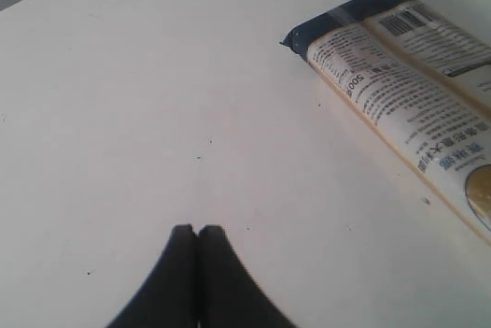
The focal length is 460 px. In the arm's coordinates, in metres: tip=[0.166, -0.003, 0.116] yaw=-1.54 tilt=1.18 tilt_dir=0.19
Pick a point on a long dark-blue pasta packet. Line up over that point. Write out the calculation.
Long dark-blue pasta packet: at (407, 92)
Spot straight below the gripper: below the image
Offset right in the image: about 0.089 m
Offset up in the image: about 0.131 m
Image right, in the arm's axes = (cos(yaw), sin(yaw)) = (cos(-1.54), sin(-1.54)) = (0.031, -1.000)
Image up, in the arm's axes = (-sin(yaw), cos(yaw)) = (1.000, 0.031)
Move = offset right * image right + offset up * image up = 0.089 * (0.031, -1.000) + 0.131 * (1.000, 0.031) = (0.134, -0.085) m
New position = tip + move = (0.166, -0.003) + (0.134, -0.085) = (0.300, -0.088) m
Length of the move = sqrt(0.134^2 + (-0.085)^2) = 0.159 m
Lined up to begin with (within 0.02 m)? 0.159 >= 0.02, so no
